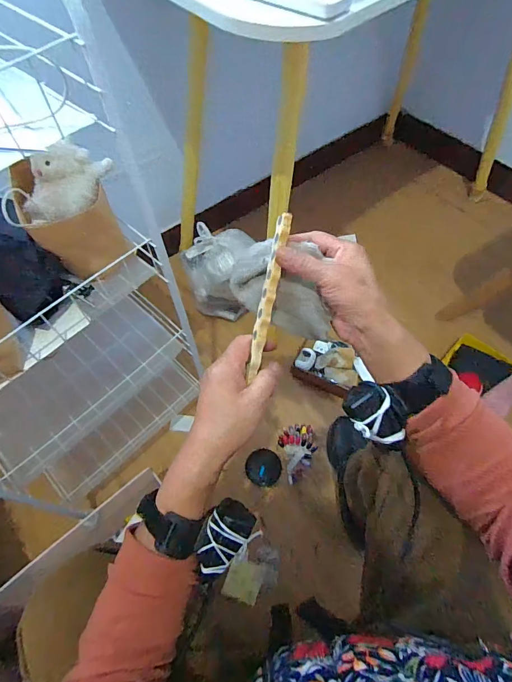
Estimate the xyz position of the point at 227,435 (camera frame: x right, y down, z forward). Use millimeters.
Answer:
(-25, 84, 330)

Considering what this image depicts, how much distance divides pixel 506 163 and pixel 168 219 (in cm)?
106.3

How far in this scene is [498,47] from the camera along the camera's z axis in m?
1.104

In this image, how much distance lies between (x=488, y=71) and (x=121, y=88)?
1098 mm

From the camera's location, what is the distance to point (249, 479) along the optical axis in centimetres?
86.5

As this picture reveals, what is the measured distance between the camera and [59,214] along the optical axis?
1.448ft

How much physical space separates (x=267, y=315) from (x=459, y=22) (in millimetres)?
1343

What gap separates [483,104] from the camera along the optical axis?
1.211m

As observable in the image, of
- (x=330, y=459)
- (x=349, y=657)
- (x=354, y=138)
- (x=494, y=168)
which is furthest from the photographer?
(x=354, y=138)

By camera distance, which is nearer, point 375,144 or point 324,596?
point 324,596

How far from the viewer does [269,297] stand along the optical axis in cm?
36.3

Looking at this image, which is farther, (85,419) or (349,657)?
(85,419)

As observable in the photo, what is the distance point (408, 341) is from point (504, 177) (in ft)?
3.930

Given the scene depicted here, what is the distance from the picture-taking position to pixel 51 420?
688 millimetres

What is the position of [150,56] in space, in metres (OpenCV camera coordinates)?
(-0.225, -0.611, 0.804)

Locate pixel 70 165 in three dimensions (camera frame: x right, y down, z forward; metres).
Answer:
(-0.208, -0.197, 0.421)

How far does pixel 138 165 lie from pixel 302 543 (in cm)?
98.8

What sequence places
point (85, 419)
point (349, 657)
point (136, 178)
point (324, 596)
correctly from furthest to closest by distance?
point (136, 178)
point (324, 596)
point (85, 419)
point (349, 657)

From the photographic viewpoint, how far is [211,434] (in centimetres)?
33.2

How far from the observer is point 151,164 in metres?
0.985

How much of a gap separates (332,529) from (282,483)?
0.141 metres

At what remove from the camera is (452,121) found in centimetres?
129.9

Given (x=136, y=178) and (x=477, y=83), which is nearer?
(x=136, y=178)
